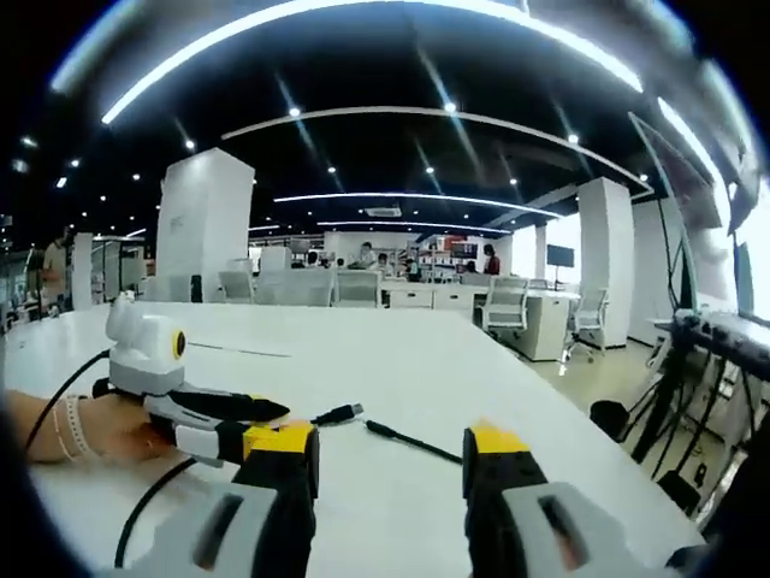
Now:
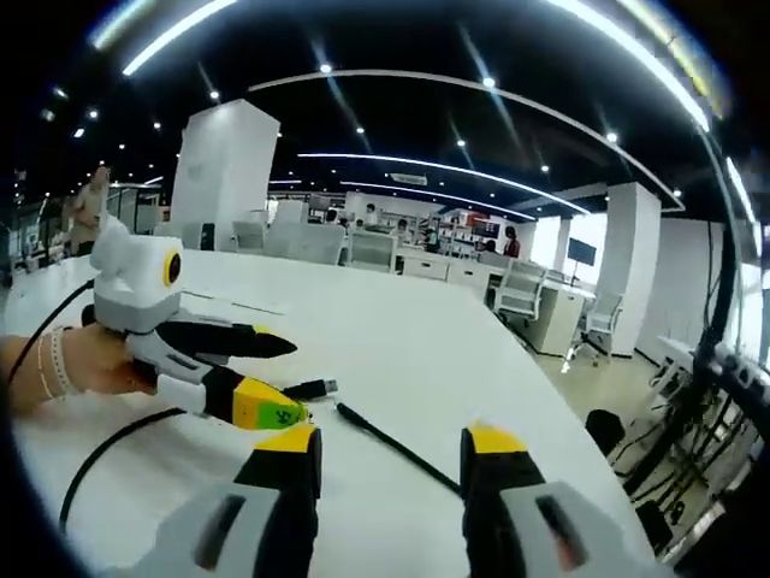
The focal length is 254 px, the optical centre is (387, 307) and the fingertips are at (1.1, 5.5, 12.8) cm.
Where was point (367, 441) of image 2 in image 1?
[395, 448]
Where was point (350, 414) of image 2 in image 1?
[379, 428]
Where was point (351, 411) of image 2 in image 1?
[379, 424]
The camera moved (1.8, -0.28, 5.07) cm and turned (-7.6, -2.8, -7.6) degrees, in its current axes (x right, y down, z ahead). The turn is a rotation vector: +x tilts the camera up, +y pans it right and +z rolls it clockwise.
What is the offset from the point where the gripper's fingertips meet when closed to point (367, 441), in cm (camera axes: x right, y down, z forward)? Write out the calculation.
Same point in image 1: (395, 448)
Lens distortion: too large to triangulate
Depth by eye ≈ 18.8 cm
Right of the camera ≈ -1.7 cm
Down from the camera ≈ 11.1 cm
Offset = (right, down, depth) - fingertips = (-1.7, 11.1, 18.8) - (1.1, 5.5, 12.8) = (-2.8, 5.6, 6.0) cm
Is that point where the fingertips would close? no
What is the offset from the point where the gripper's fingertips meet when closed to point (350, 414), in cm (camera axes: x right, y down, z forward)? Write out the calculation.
Same point in image 1: (379, 428)
Lens distortion: too large to triangulate
Depth by eye ≈ 20.4 cm
Right of the camera ≈ -3.2 cm
Down from the camera ≈ 9.3 cm
Offset = (right, down, depth) - fingertips = (-3.2, 9.3, 20.4) - (1.1, 5.5, 12.8) = (-4.3, 3.8, 7.6) cm
Is that point where the fingertips would close? no
